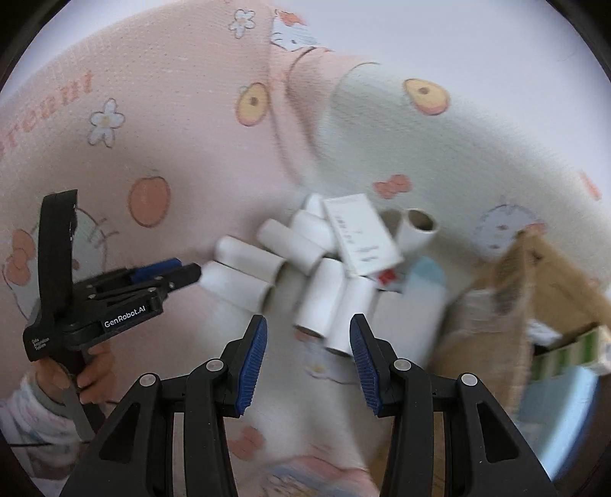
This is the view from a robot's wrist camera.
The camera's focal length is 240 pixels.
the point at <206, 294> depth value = 12.6 in
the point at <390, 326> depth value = 9.8 in
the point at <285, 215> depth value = 15.3 in
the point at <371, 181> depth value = 12.8 in
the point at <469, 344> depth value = 6.1 in
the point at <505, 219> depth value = 8.8 in
